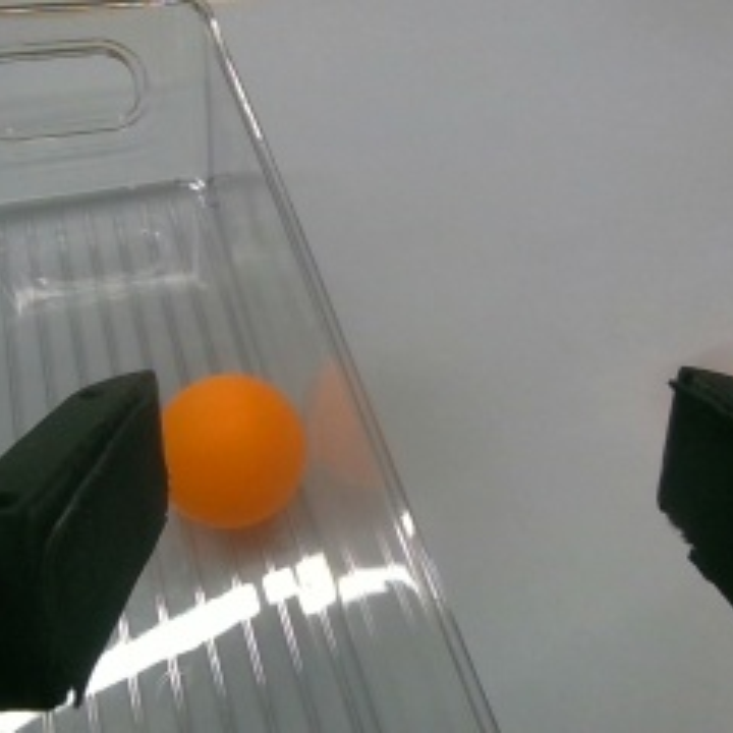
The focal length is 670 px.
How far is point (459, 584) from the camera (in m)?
0.189
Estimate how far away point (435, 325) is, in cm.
23.7
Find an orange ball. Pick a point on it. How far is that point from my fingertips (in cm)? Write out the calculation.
Where the fingertips would meet: at (405, 410), depth ≈ 11.4 cm
Orange ball: at (233, 429), depth ≈ 16.1 cm
Ahead = object depth - fingertip depth = 16.1 - 11.4 = 4.7 cm
Right of the fingertips ≈ -3.7 cm
Down from the fingertips ≈ 0.8 cm
Distance = √(ahead² + right² + down²) = √(4.7² + (-3.7)² + 0.8²) = 6.0 cm
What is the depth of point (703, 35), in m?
0.364
